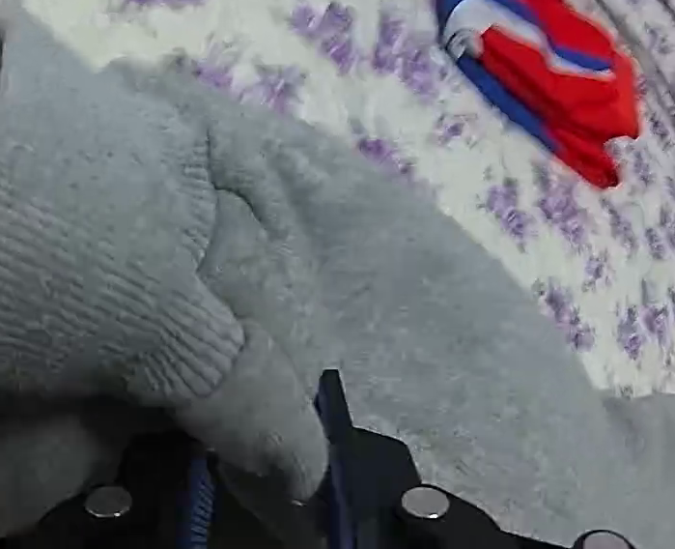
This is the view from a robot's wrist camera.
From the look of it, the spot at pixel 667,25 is 70.8 centimetres from the camera.
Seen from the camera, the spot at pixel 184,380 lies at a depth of 8.7 centimetres.
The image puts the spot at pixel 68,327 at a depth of 8.2 centimetres.
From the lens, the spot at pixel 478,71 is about 38.2 centimetres away.
